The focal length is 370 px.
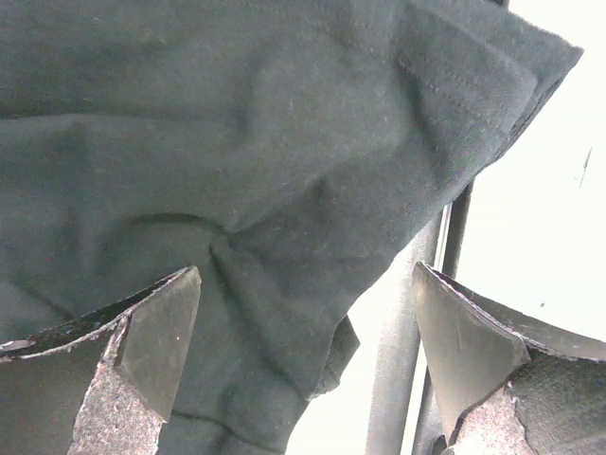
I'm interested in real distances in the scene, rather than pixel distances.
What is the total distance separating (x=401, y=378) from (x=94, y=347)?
19.2cm

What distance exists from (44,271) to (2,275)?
0.59 inches

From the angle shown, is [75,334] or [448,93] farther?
[448,93]

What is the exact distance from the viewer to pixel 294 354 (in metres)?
0.180

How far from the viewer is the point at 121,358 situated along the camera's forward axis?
0.286ft

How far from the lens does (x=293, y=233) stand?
6.65 inches

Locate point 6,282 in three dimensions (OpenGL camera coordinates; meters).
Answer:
(-0.124, -0.022, -0.151)

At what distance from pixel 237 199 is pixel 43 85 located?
80mm

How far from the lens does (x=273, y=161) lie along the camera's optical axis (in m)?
0.153

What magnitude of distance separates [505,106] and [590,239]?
4.26 inches

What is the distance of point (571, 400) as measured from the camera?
0.059 meters

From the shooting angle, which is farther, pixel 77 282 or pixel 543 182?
pixel 543 182

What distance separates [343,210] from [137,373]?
0.104 meters

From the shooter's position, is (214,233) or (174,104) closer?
(174,104)

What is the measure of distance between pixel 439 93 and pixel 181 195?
4.59 inches

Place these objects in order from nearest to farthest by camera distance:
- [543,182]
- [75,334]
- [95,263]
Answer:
[75,334] → [95,263] → [543,182]

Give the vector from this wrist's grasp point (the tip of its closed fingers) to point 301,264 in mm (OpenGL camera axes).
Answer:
(-1, 2, -24)

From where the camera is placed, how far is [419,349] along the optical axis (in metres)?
0.219

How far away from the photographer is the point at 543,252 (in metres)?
0.207

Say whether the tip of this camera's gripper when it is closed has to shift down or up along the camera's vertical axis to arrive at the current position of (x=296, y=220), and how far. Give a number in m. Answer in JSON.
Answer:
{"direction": "up", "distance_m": 0.022}

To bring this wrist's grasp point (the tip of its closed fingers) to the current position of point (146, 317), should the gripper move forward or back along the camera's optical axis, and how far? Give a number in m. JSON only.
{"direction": "back", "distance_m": 0.049}

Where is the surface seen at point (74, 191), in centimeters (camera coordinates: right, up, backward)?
(-9.3, 1.5, -14.6)

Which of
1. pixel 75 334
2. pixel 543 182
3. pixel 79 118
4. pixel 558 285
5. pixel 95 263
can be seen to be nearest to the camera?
pixel 75 334

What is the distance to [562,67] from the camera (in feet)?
0.515

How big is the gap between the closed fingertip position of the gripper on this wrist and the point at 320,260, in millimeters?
25

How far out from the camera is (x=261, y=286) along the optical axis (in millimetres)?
171

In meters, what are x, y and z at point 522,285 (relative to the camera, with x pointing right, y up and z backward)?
(0.123, -0.033, -0.212)
